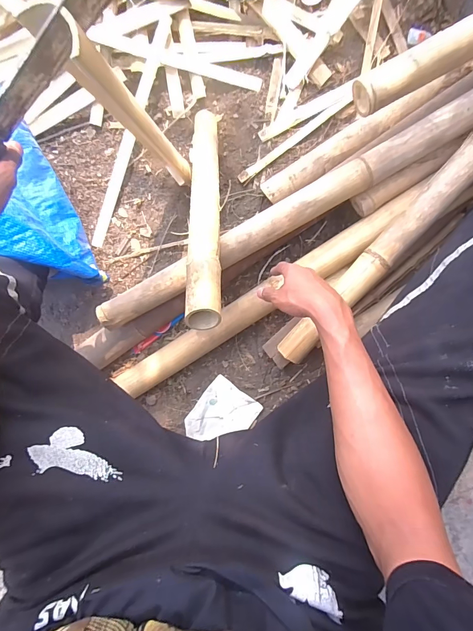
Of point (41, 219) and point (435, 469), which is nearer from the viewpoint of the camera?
point (435, 469)

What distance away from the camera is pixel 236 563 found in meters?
0.338

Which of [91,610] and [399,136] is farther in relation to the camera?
[399,136]

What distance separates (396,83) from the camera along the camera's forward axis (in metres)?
0.544

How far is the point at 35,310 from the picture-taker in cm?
55.9

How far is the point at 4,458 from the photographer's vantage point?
345 mm

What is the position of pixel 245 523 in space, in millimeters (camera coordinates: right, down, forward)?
(10, 232, 368)

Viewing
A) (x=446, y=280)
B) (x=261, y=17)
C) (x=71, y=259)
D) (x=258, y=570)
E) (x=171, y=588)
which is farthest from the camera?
(x=261, y=17)

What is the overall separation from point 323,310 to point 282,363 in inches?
12.71

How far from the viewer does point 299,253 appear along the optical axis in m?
0.747

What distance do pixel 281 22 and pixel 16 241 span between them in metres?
0.716

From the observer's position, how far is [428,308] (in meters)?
0.455

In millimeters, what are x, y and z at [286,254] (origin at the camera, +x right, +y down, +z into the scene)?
(114, -140, 752)

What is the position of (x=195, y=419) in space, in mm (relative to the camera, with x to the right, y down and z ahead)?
(-94, 236, 751)

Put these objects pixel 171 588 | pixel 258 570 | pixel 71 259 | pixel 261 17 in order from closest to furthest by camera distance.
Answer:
pixel 171 588 < pixel 258 570 < pixel 71 259 < pixel 261 17

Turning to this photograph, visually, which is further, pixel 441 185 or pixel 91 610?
pixel 441 185

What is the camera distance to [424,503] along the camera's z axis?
0.302 meters

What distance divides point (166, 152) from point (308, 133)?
39.5 centimetres

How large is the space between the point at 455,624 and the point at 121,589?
276mm

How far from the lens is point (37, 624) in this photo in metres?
0.321

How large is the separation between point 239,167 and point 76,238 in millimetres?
398

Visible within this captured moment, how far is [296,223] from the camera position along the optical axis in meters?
0.615

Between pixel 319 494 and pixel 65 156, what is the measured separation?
2.882ft
